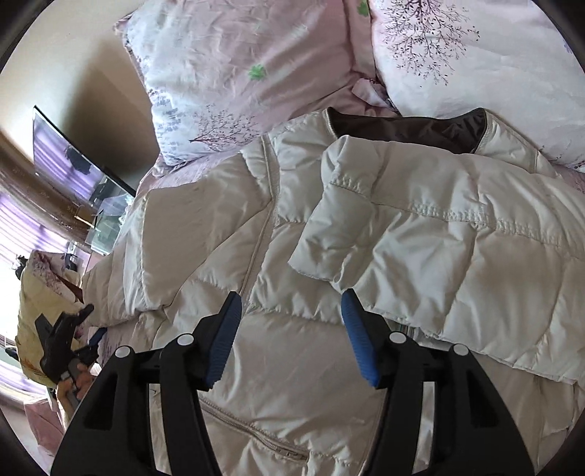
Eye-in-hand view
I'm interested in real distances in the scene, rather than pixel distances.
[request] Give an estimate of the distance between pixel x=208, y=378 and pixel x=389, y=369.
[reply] 0.063 m
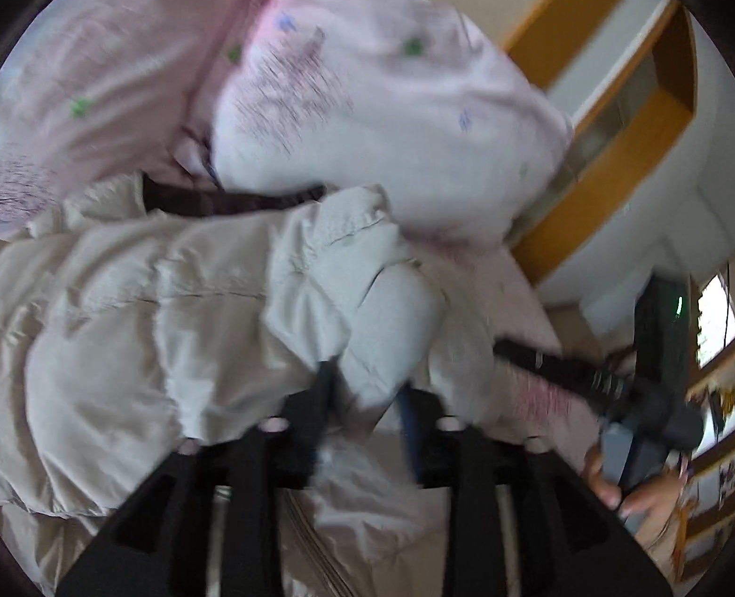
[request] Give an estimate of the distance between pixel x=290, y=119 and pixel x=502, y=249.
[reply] 0.584 m
